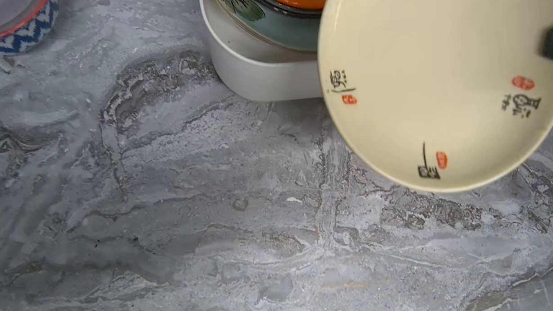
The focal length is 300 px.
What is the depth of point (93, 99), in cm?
26.9
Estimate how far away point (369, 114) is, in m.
0.192
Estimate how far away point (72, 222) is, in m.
0.245
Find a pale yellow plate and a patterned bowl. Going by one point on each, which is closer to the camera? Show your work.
Pale yellow plate: pixel (445, 94), depth ≈ 19.5 cm
Patterned bowl: pixel (24, 32), depth ≈ 22.1 cm
Compare the depths: 19.5 < 22.1
Answer: pale yellow plate
